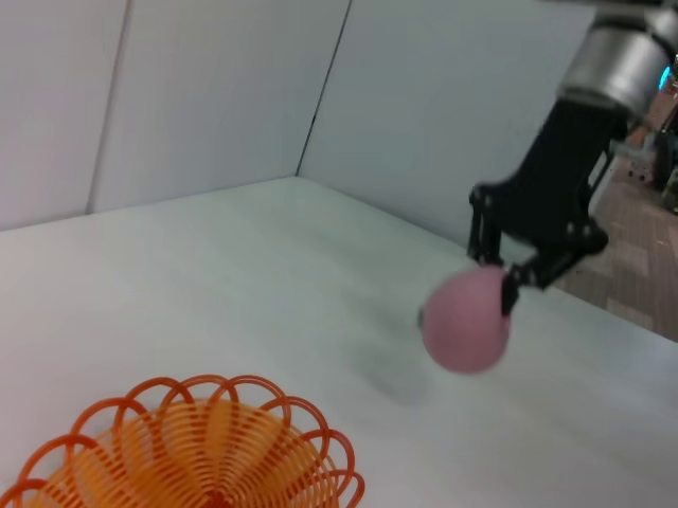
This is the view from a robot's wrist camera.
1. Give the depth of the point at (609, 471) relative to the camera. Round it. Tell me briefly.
It's about 50 cm away.
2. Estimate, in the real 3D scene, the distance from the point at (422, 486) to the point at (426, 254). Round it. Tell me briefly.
Around 45 cm, point to point.
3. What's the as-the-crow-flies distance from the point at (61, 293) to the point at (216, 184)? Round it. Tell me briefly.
Looks like 34 cm.
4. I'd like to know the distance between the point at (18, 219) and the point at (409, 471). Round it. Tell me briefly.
~38 cm
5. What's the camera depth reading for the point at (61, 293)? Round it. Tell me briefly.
That's 49 cm.
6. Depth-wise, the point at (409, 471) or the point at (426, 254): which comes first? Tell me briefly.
The nearer one is the point at (409, 471).
